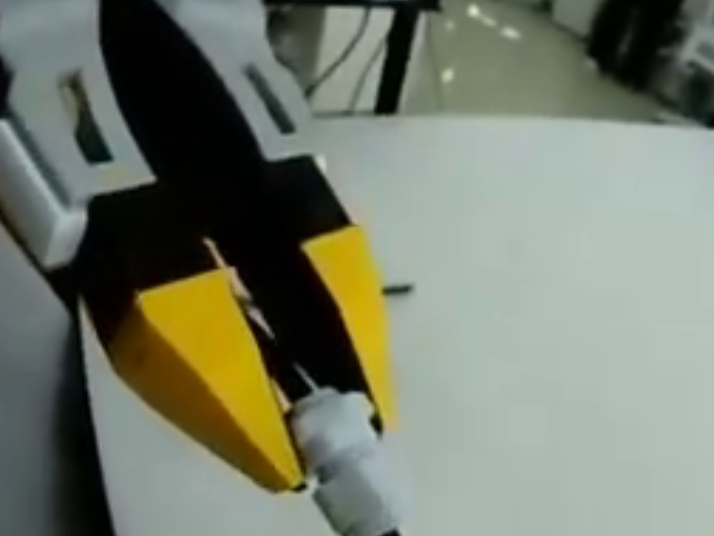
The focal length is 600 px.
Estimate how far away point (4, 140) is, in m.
0.097
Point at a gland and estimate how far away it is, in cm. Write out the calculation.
Location: (344, 460)
Edge pixels: (308, 477), (386, 452)
Size in the image = sqrt((386 - 308)**2 + (477 - 452)**2) = 82 px
Real size ~ 1.6 cm
Distance from the camera = focal length * real size / size in the image = 600 * 1.6 / 82 = 11.7 cm
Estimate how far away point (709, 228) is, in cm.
64.7
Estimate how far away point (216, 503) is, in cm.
29.2
